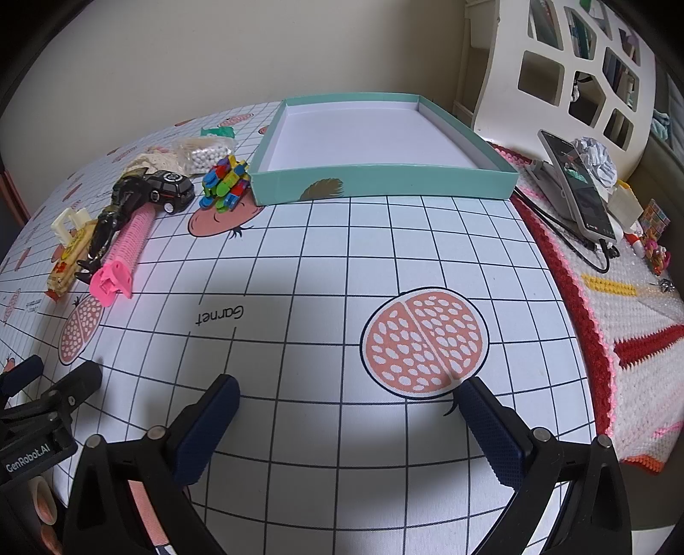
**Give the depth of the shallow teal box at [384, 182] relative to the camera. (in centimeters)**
approximately 18.6 cm

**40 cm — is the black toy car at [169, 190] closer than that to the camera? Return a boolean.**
true

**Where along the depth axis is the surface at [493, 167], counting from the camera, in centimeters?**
approximately 21.3 cm

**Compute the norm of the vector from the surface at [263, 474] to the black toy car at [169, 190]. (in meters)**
approximately 0.228 m

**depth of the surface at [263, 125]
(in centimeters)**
approximately 32.7 cm

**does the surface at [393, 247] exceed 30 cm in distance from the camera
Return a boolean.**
false

